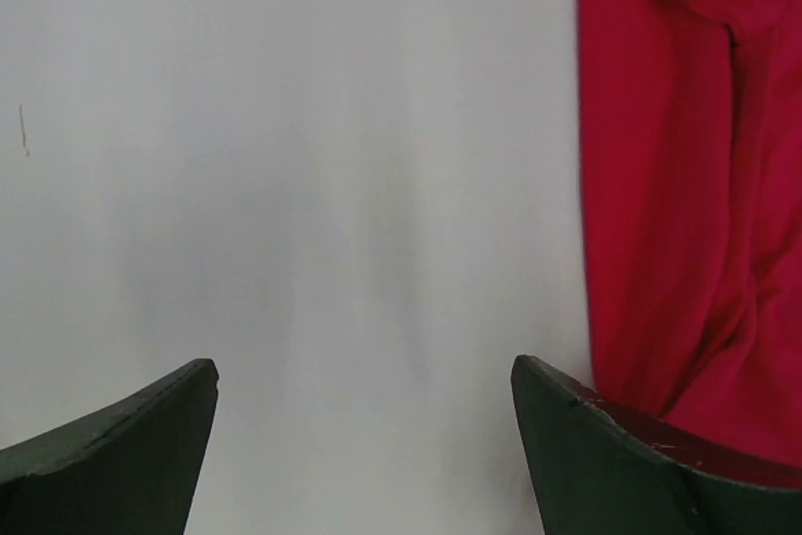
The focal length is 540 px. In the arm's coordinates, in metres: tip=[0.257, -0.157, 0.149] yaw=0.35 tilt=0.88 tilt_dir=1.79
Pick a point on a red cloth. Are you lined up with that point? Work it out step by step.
Red cloth: at (690, 55)
Where the gripper would land, going straight down: (326, 337)
Error right in the picture ≈ 0.207 m
Error up in the picture ≈ 0.156 m
Picture right, in the arm's axes = (cos(yaw), sin(yaw)) = (cos(0.35), sin(0.35)) = (0.939, 0.343)
Picture up, in the arm's axes = (-sin(yaw), cos(yaw)) = (-0.343, 0.939)
Move = error right * picture right + error up * picture up = 0.207 * (0.939, 0.343) + 0.156 * (-0.343, 0.939) = (0.141, 0.217) m
Target = tip + move = (0.257, -0.157) + (0.141, 0.217) = (0.398, 0.060) m
Distance to move = sqrt(0.141^2 + 0.217^2) = 0.259 m
Lined up (within 0.02 m)? 0.259 >= 0.02, so no
